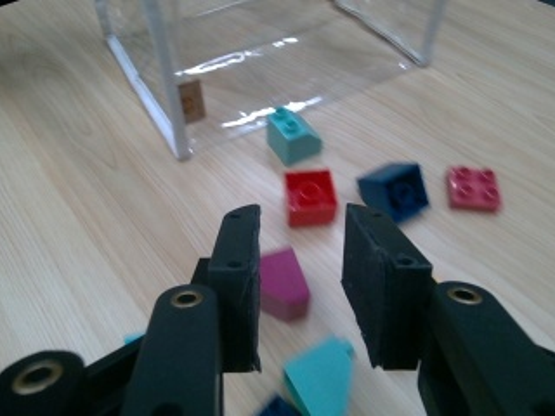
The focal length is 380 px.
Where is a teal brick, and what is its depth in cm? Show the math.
Position in the image: (293, 143)
Endpoints: (268, 116), (309, 156)
Size in the image = √((309 − 268)² + (156 − 116)²) = 57 px
Actual size ≈ 4.3 cm
Depth = focal length × actual size / size in the image = 380 × 4.3 / 57 = 28.7 cm
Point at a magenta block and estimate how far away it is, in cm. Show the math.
Position in the image: (285, 290)
Endpoints: (285, 248), (285, 319)
Size in the image = 319 − 248 = 71 px
Actual size ≈ 3.9 cm
Depth = focal length × actual size / size in the image = 380 × 3.9 / 71 = 20.9 cm
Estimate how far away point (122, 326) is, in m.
0.215
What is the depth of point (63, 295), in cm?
22.6
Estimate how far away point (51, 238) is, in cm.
25.0
